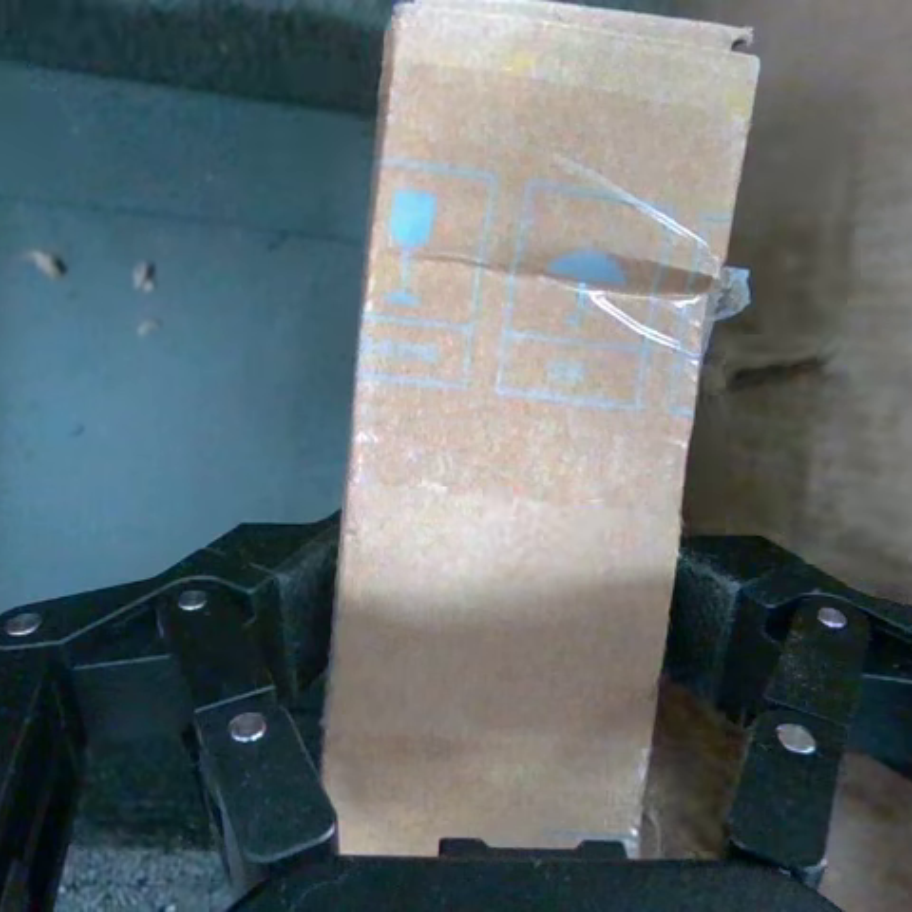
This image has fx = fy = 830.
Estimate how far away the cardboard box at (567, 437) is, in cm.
12.5
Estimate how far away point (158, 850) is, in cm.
23.2
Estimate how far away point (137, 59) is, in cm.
26.8
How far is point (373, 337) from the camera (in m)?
0.12
